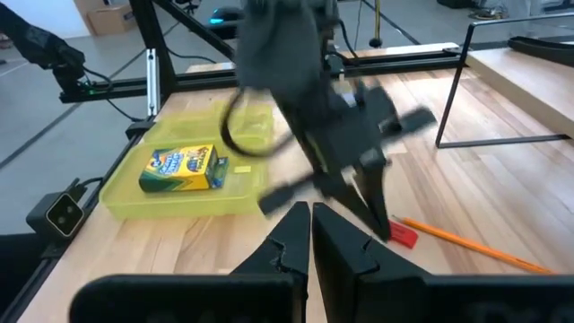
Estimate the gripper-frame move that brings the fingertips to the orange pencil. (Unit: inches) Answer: 6.1 inches to the right / 5.1 inches down / 7.3 inches forward.
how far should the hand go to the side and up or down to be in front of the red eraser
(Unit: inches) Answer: 4.9 inches to the right / 5.3 inches down.
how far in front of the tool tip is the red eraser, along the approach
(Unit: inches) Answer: 7.3 inches.
